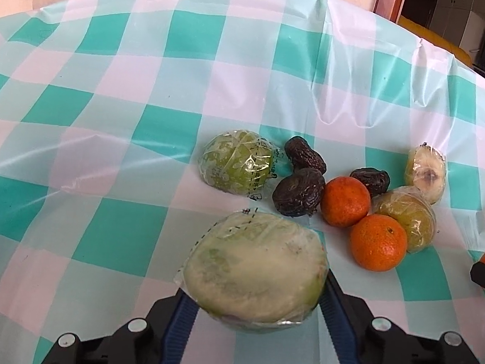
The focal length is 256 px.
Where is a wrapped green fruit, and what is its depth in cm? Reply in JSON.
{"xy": [237, 167], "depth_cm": 18.5}
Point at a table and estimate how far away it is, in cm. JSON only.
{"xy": [129, 230], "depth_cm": 15.8}
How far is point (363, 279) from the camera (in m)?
0.162
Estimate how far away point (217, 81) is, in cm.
22.5
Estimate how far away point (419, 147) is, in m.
0.212
